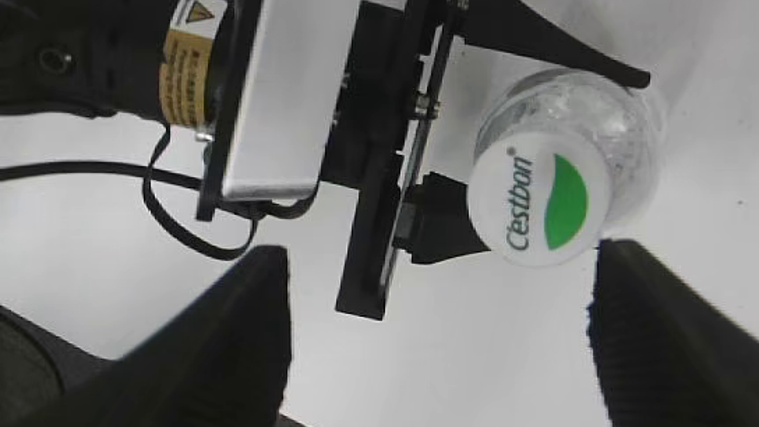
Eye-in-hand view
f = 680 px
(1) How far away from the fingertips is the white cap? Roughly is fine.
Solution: 4 cm
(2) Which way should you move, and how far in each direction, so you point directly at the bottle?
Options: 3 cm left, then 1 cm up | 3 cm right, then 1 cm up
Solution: 3 cm right, then 1 cm up
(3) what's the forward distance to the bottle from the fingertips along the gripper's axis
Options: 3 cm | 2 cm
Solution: 3 cm
